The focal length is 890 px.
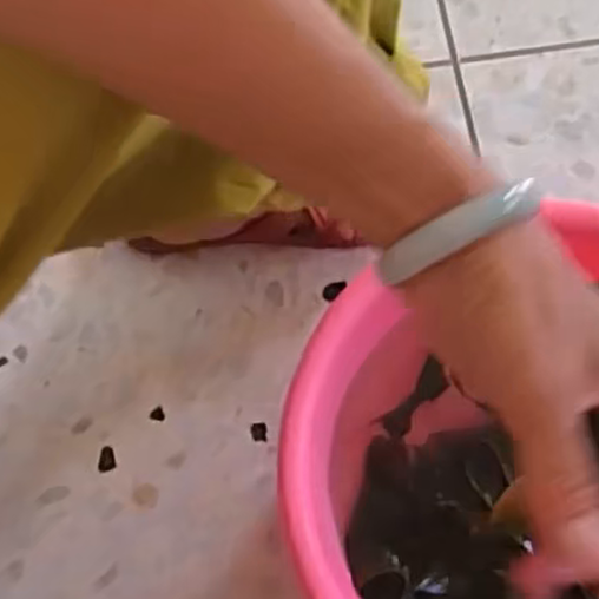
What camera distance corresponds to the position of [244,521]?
2.241ft

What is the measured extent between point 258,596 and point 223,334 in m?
0.210

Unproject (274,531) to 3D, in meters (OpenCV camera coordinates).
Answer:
(-0.020, 0.179, 0.678)

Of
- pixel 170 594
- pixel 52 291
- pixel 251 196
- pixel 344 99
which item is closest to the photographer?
pixel 344 99

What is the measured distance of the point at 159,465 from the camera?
0.701 m

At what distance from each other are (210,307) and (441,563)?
0.915 feet

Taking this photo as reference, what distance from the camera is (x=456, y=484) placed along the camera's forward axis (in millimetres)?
627

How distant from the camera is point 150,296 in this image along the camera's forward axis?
74.7 cm

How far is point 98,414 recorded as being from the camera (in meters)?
0.715

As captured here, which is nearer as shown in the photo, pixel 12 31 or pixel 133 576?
pixel 12 31

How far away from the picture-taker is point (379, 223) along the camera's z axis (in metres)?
0.290

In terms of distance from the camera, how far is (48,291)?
2.478 ft

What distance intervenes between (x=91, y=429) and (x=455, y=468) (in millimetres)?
290

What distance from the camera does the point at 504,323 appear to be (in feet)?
0.895

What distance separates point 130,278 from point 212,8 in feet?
1.691

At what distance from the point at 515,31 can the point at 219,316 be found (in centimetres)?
37.5

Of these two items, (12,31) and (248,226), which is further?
(248,226)

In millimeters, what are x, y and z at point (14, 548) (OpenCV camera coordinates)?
(-218, 192, 681)

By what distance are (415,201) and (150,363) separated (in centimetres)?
48.4

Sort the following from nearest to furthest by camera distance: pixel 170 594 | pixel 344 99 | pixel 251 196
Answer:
pixel 344 99 < pixel 251 196 < pixel 170 594

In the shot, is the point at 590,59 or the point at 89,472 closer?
the point at 89,472

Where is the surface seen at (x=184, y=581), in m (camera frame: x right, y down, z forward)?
(-0.087, 0.215, 0.668)

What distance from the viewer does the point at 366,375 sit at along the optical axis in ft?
2.226
